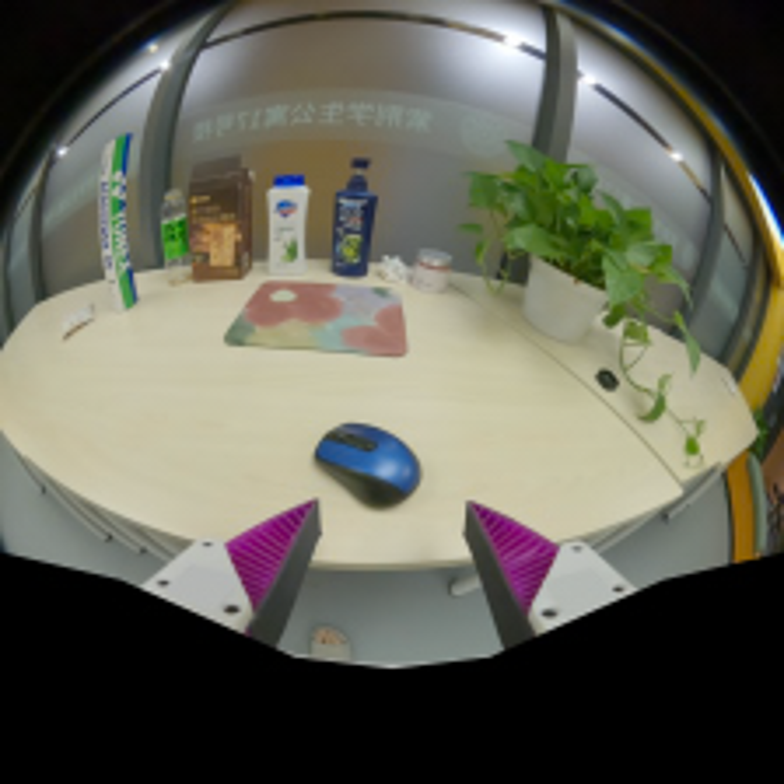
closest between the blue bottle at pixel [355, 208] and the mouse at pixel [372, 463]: mouse
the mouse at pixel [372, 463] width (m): 0.057
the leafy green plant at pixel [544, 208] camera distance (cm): 38.9
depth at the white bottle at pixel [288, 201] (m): 0.443
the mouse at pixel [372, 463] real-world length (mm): 82
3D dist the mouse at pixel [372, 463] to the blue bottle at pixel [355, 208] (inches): 17.5
